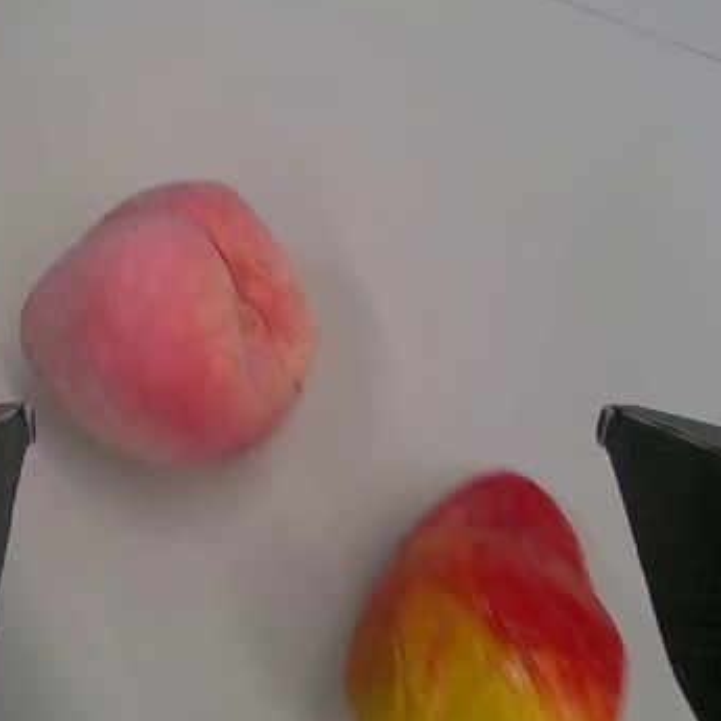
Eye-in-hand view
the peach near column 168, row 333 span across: 6.0 centimeters
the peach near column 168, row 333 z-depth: 16.5 centimeters
